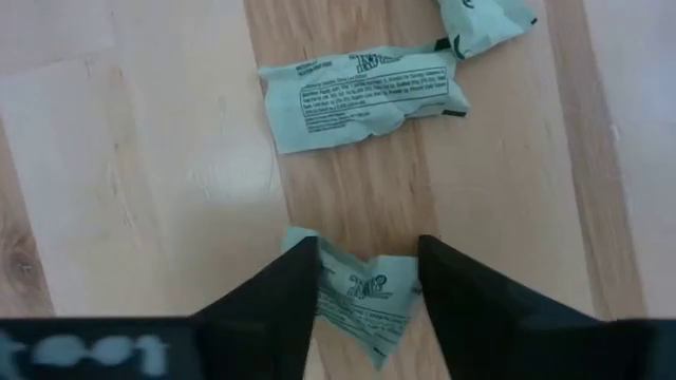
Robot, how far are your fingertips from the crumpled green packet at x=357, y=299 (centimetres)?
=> 1.5
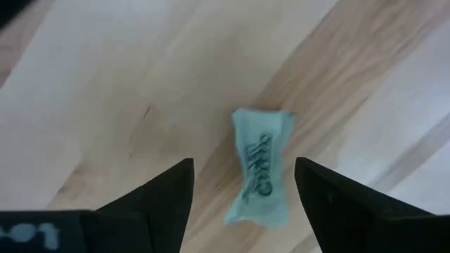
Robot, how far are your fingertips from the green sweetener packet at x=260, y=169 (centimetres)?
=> 1.8
